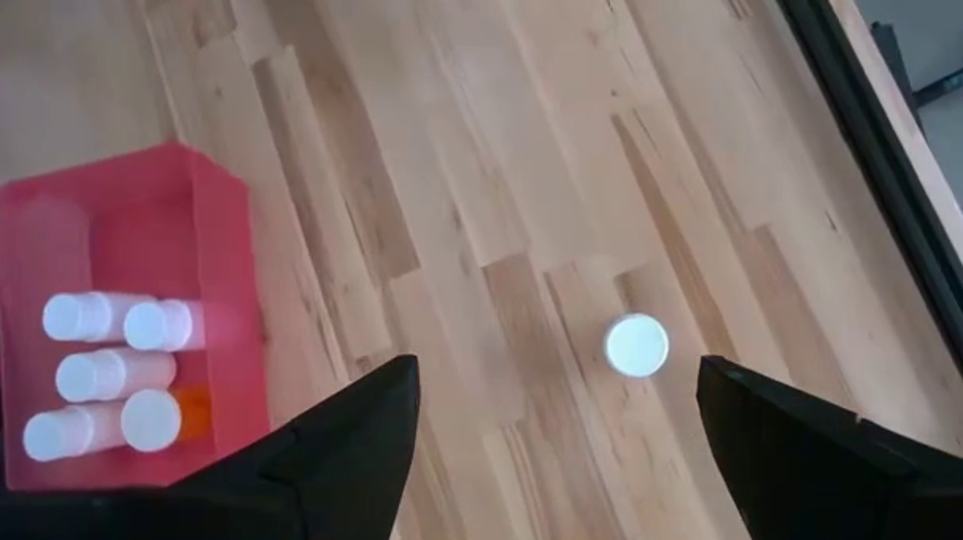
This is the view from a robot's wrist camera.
hand-frame displacement to the white bottle at (100, 375): left: 13 in, down: 6 in, forward: 9 in
